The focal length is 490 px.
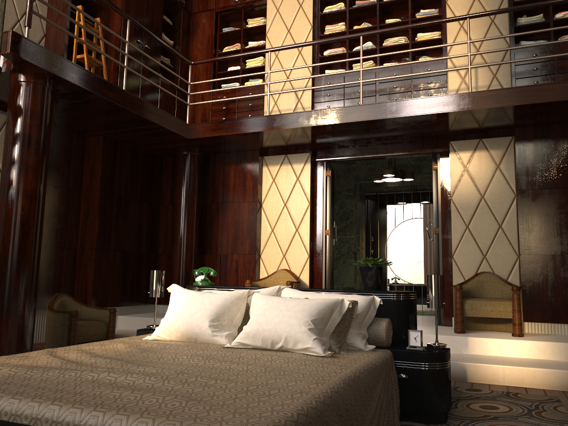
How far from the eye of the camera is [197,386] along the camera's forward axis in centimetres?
153

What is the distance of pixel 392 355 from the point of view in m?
2.49

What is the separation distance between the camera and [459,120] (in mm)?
4537

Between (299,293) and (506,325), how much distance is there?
2.59m

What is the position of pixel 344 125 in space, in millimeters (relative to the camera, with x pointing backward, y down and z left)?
(-4773, -848, -584)

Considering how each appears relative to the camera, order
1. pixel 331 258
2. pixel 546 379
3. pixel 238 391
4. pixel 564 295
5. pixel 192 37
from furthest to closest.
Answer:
1. pixel 192 37
2. pixel 331 258
3. pixel 564 295
4. pixel 546 379
5. pixel 238 391

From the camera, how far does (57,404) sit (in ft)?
4.35

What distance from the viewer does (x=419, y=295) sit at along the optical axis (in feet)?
22.2

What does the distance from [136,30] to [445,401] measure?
194 inches

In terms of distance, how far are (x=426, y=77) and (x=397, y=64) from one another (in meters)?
0.81

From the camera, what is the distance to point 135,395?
1.40 m

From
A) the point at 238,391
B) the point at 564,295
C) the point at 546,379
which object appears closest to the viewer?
the point at 238,391

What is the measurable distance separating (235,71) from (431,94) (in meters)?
2.50

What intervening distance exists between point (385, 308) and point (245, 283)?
2911 millimetres

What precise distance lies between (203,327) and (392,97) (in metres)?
3.79

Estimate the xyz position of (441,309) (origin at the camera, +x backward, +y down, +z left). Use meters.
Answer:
(-4.99, 0.98, -1.59)

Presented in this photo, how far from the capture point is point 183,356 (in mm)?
2013

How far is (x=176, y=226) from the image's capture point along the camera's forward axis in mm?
5580

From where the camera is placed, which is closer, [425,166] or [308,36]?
[308,36]

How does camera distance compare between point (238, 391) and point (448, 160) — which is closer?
point (238, 391)

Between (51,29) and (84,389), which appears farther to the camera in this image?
(51,29)

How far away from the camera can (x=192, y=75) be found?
6406 mm

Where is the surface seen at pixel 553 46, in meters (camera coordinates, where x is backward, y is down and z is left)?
(-4.83, -1.63, -2.65)
